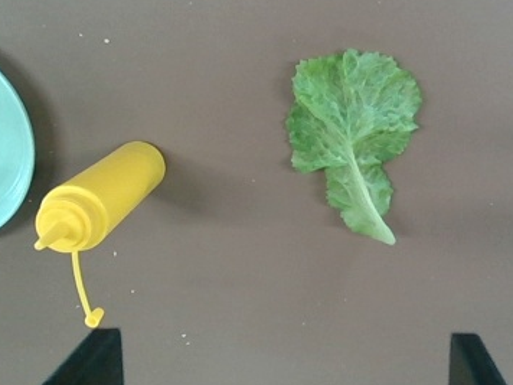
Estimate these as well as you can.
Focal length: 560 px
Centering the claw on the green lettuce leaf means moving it 3.3 centimetres right and 3.8 centimetres up.
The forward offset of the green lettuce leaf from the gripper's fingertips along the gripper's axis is 31.9 centimetres.
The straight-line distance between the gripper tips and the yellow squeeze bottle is 25.4 centimetres.
